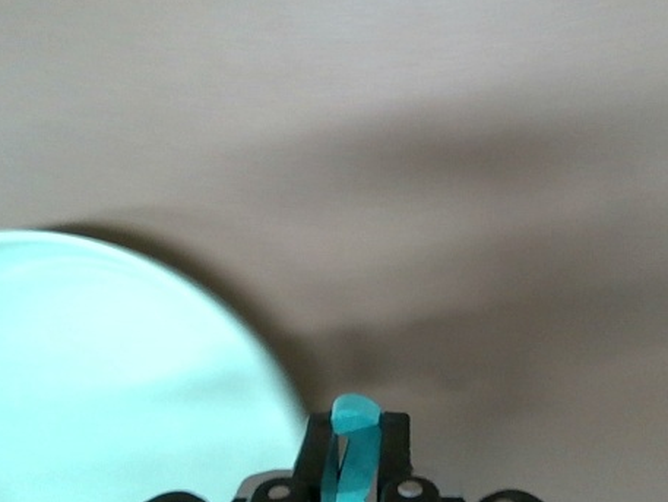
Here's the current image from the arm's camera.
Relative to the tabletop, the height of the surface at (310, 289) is 0 centimeters.
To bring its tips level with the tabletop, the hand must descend 7 centimeters.
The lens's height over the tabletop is 21 centimeters.
